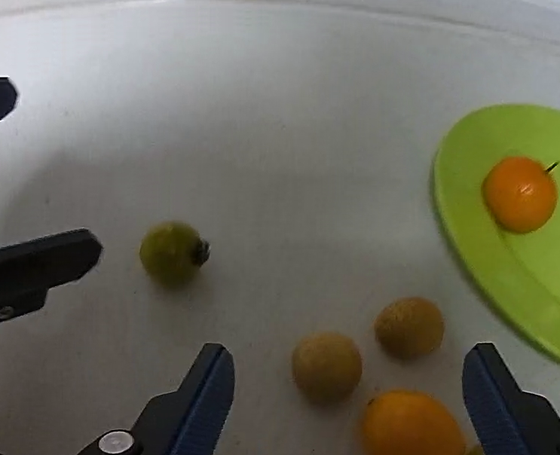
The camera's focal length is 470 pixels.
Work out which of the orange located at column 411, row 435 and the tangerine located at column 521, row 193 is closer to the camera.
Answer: Looks like the orange.
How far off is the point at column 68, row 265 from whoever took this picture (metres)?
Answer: Estimated at 0.129 metres.
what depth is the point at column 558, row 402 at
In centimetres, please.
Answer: Roughly 16.9 centimetres.
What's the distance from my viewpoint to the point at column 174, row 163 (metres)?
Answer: The point at column 174, row 163 sits about 0.256 metres away.
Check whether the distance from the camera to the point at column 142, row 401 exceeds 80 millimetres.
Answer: Yes.
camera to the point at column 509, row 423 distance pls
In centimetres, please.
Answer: Approximately 7.6 centimetres.
